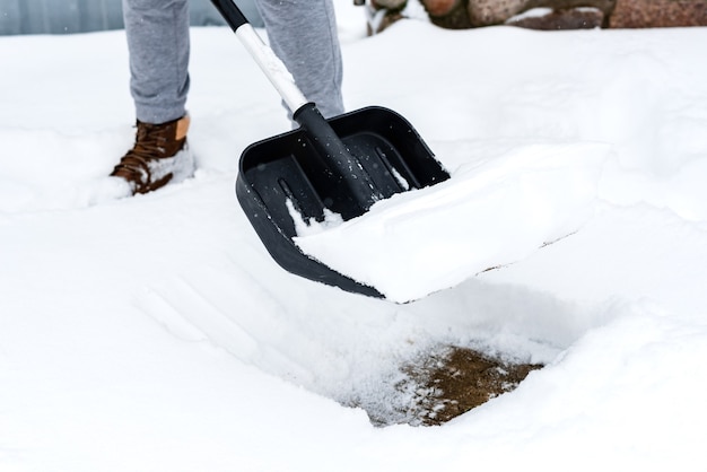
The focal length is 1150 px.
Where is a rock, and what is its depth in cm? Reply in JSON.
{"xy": [561, 19], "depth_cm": 277.1}
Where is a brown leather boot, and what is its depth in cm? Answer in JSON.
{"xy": [157, 156], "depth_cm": 221.1}
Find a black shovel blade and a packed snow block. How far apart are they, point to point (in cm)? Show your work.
Black shovel blade: at (324, 186), depth ~ 183.7 cm
Packed snow block: at (464, 221), depth ~ 158.0 cm
Gap across the image ~ 20.8 cm
Depth gap = 183.7 - 158.0 = 25.7 cm
Total distance = sqrt(gap across the image**2 + depth gap**2) = sqrt(20.8**2 + 25.7**2) = 33.1 cm
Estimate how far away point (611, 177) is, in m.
2.095
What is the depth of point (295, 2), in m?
1.988
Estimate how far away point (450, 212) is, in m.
1.576
